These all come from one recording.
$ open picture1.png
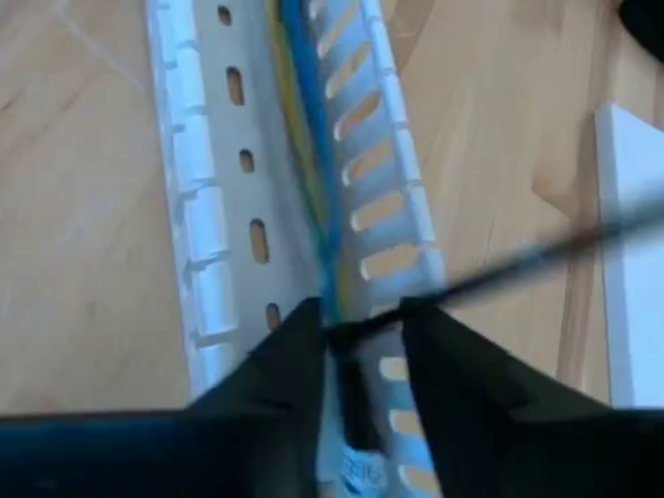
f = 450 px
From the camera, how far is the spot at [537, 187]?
7.5 inches
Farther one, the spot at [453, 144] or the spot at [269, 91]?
The spot at [453, 144]
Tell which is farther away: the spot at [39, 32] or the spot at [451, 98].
The spot at [451, 98]
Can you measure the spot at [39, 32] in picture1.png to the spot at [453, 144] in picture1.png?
5.4 inches
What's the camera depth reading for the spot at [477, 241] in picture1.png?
6.6 inches
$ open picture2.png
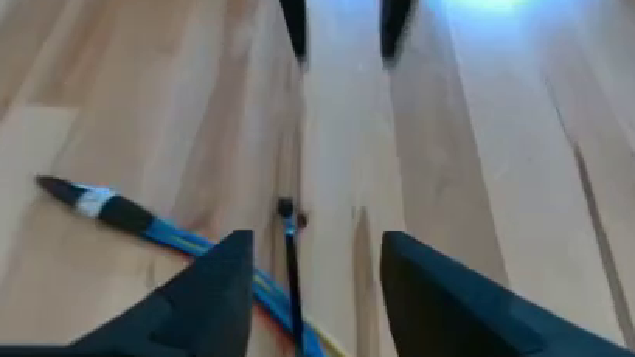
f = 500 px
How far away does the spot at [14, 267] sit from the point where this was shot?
8.5 inches
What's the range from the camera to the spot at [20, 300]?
8.2 inches
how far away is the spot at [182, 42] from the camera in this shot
12.6 inches
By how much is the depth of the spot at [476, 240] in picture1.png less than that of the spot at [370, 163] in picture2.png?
4.2 inches
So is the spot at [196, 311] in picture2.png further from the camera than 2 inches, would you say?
Yep
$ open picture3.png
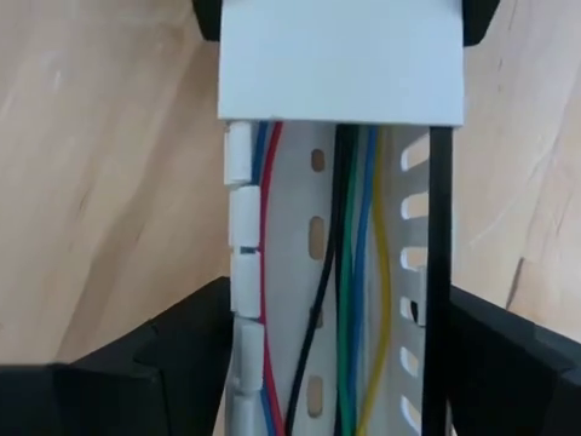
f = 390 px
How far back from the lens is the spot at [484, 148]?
5.7 inches
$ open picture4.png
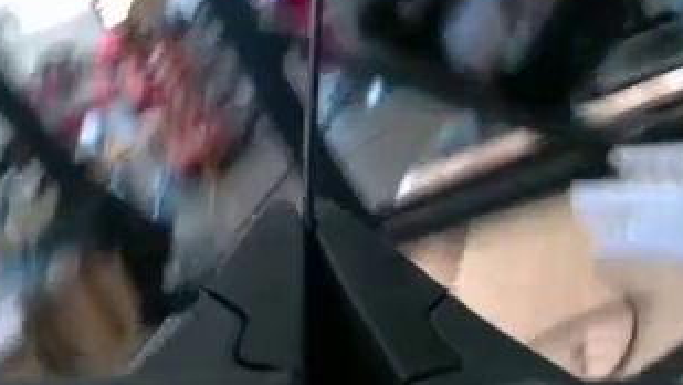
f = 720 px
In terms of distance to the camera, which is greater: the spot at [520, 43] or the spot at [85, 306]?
The spot at [85, 306]
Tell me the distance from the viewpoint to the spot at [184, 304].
29.7 inches
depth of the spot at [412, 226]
25.9 inches
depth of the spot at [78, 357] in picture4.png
122.8 inches
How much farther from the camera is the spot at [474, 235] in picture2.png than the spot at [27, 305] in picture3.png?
5.4 inches
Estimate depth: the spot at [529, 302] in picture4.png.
18.8 inches
